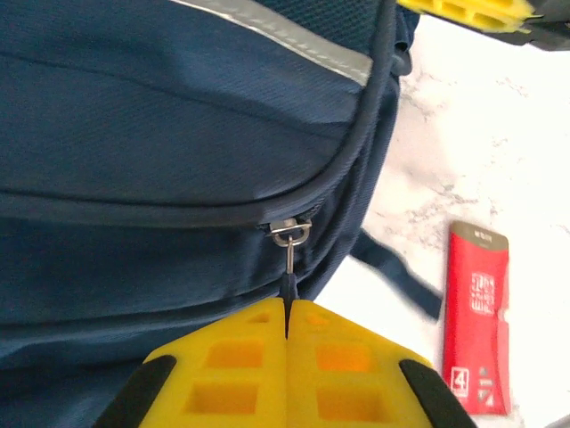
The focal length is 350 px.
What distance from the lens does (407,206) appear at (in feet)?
0.986

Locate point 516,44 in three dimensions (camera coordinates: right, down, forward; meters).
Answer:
(0.077, -0.056, 0.114)

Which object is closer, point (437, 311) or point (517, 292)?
point (437, 311)

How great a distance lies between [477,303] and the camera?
30.9cm

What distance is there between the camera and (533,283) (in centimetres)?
36.3

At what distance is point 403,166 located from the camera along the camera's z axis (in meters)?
0.306

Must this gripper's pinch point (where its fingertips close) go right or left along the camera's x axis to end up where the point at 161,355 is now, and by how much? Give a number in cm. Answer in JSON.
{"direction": "left", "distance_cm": 2.4}

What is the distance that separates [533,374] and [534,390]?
0.051 feet

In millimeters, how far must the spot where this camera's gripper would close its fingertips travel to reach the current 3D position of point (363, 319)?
186

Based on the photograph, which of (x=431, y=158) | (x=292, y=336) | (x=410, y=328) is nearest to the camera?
(x=292, y=336)

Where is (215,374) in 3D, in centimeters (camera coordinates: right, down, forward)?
(-1.2, 2.8, 6.0)

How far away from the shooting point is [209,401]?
0.061m

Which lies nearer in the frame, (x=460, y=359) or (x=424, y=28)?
(x=460, y=359)

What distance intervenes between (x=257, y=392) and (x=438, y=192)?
1.004ft

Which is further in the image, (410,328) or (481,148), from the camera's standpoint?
(481,148)

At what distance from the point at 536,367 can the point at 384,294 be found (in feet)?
0.675

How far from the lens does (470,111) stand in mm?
360

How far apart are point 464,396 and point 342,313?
0.134 meters

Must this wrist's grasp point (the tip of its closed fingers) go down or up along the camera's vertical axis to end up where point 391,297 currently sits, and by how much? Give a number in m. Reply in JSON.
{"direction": "down", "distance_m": 0.038}

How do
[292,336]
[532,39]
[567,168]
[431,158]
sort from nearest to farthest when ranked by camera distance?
[292,336] → [532,39] → [431,158] → [567,168]

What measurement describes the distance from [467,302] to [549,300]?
142mm

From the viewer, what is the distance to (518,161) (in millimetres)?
384

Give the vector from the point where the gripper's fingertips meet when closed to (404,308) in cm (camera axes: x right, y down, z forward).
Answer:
(9.8, 4.8, 18.7)

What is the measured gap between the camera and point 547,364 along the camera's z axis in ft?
1.154

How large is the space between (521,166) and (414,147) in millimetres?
163

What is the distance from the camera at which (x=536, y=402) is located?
0.336m

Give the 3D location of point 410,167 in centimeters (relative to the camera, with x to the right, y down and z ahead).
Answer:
(11.2, -4.0, 30.9)
